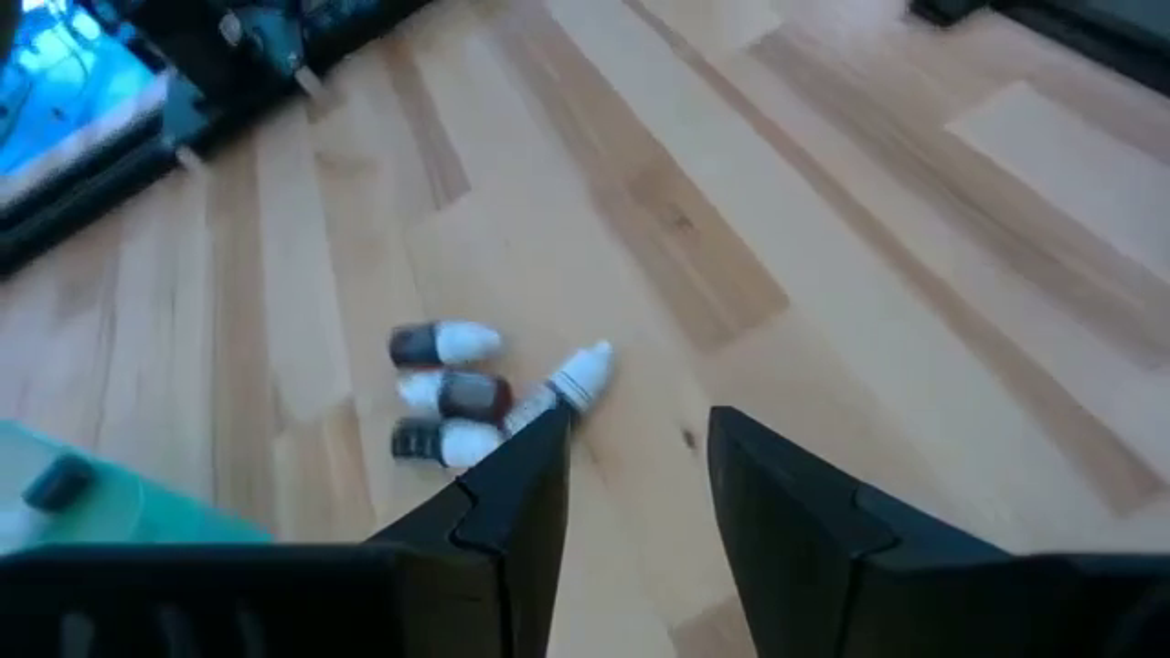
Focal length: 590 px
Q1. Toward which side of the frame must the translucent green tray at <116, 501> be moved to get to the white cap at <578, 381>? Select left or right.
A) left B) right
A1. B)

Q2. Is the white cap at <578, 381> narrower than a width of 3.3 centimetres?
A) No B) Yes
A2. B)

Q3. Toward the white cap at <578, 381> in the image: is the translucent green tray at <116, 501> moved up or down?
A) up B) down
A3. A)

